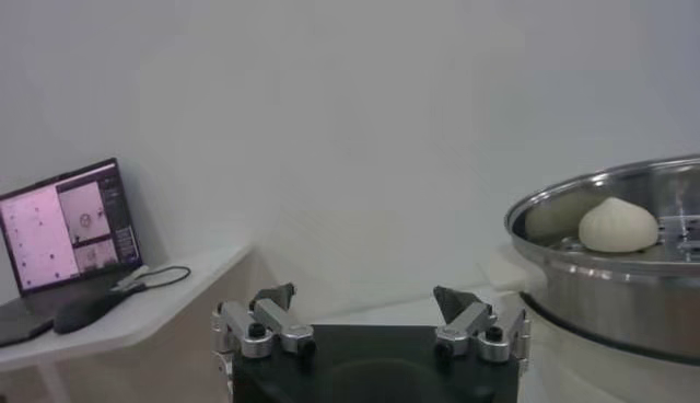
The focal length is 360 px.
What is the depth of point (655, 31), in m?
0.566
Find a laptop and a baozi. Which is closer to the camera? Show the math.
Laptop: at (66, 230), depth ~ 79.6 cm
Baozi: at (618, 225), depth ~ 38.8 cm
Comparison: 38.8 < 79.6
Answer: baozi
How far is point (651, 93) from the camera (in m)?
0.584
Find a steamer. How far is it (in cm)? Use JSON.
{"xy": [613, 290], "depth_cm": 25.0}
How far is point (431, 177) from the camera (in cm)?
69.6
